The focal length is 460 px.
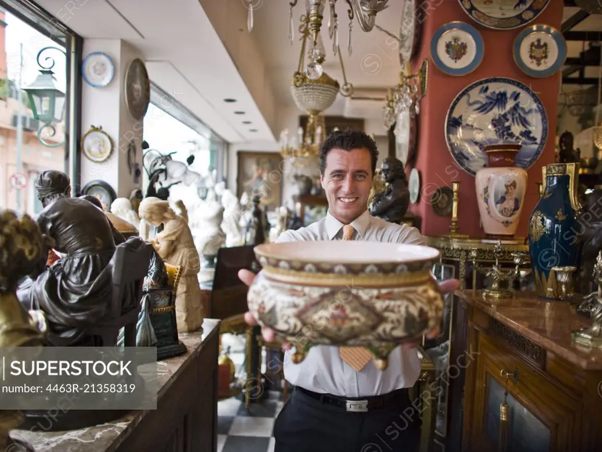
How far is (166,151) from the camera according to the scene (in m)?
5.46

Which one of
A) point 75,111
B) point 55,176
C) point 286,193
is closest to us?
point 55,176

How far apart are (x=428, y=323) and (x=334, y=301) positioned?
179 mm

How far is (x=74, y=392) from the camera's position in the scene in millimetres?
1118

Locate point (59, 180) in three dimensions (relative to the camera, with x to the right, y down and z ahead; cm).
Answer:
(-67, -13, 127)

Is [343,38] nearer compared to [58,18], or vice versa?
[58,18]

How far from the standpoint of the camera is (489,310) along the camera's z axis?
6.97 ft

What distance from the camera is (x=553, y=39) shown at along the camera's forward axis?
320 cm

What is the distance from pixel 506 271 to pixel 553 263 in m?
0.36

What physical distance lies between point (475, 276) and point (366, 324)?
6.79 feet

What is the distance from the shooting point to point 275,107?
984cm

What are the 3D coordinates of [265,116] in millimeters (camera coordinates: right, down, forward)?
(-622, -1932, 8095)

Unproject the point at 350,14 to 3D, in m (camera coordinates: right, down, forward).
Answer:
(0.22, -0.93, 2.01)

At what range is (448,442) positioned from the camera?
283cm

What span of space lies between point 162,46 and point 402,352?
11.7ft

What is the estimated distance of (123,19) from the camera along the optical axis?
3343mm

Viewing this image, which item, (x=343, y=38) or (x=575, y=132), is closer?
(x=343, y=38)

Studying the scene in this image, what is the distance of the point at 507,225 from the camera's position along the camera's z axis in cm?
287

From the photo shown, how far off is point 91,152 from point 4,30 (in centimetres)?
109

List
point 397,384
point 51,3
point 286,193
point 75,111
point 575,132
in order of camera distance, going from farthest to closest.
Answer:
point 286,193, point 575,132, point 75,111, point 51,3, point 397,384

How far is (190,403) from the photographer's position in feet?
5.73

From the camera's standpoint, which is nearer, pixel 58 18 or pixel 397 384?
pixel 397 384

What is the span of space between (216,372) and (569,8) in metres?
4.97
